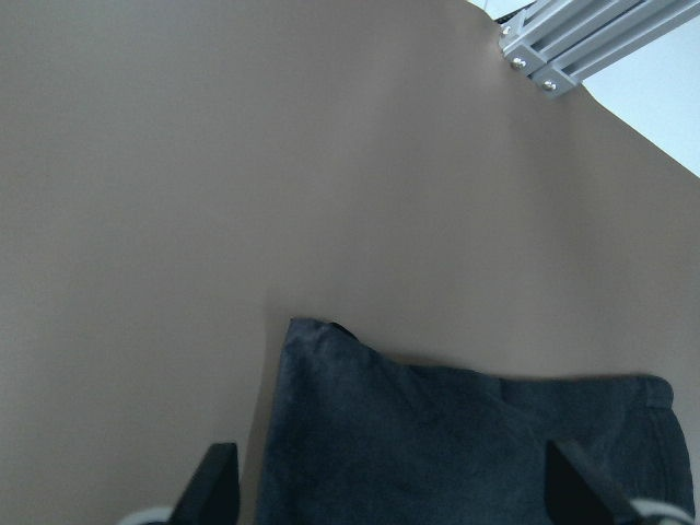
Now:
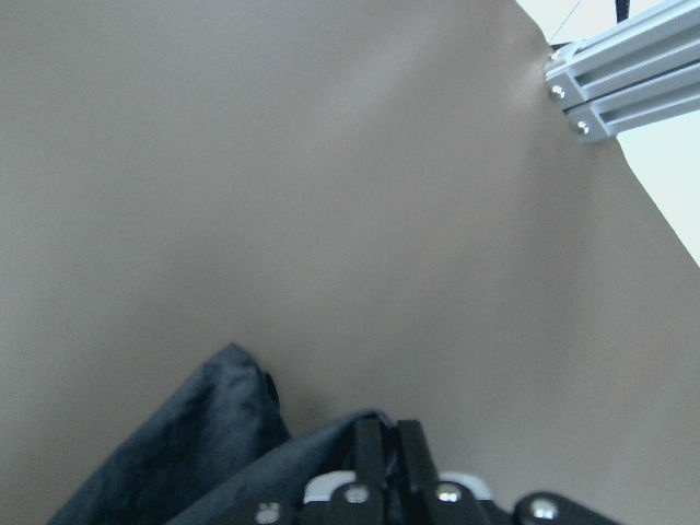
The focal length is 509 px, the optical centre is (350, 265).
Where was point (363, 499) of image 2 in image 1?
moved
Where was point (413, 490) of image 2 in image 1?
on the gripper
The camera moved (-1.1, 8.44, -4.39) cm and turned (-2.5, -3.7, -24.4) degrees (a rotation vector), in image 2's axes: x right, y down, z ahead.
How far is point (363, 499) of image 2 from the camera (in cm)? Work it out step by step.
In image 1: it moved, so can't triangulate
Estimated depth ≈ 11.5 cm
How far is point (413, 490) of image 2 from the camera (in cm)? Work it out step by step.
In image 1: it moves with the camera, so can't triangulate
Estimated depth ≈ 12.2 cm
